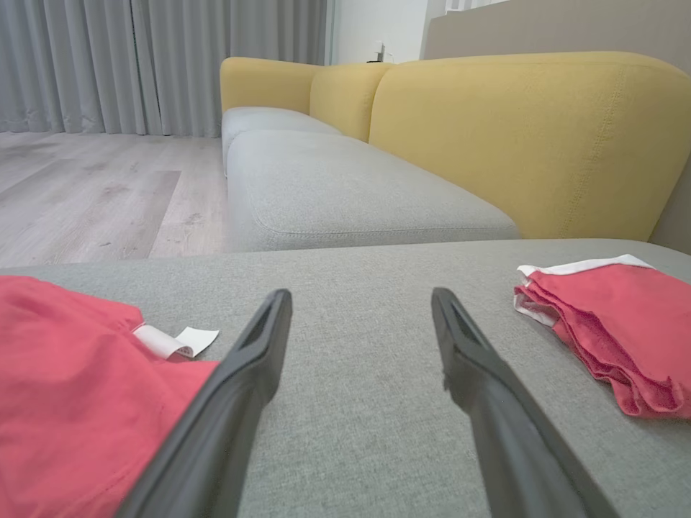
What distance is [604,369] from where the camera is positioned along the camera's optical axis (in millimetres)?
231

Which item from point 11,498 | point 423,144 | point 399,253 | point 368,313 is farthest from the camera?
point 423,144

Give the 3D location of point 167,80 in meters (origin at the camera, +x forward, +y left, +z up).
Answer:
(3.113, 1.532, 1.544)

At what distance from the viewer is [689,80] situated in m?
0.65

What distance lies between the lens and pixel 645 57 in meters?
0.64

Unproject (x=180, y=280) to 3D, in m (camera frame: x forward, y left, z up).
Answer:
(0.329, 0.152, -0.020)

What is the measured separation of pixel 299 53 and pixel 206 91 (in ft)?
3.03

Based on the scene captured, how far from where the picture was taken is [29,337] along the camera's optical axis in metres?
0.18

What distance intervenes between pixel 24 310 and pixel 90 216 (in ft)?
4.91

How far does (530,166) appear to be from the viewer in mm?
761

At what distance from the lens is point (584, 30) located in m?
0.95

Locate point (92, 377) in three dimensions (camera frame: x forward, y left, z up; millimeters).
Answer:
(169, 122, -57)

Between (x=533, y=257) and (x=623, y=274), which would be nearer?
(x=623, y=274)

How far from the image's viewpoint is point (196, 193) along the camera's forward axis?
70.93 inches

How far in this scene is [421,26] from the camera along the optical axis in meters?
1.74

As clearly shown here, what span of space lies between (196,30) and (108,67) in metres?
0.78

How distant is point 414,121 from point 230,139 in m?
0.85

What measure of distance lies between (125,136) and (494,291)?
3.55m

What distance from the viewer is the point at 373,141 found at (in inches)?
62.64

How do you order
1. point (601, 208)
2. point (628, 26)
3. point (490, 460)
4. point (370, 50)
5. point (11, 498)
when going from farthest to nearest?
point (370, 50) → point (628, 26) → point (601, 208) → point (11, 498) → point (490, 460)

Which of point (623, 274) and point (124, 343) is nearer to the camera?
point (124, 343)

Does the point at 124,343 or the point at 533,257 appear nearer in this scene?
the point at 124,343

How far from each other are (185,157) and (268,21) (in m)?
1.60
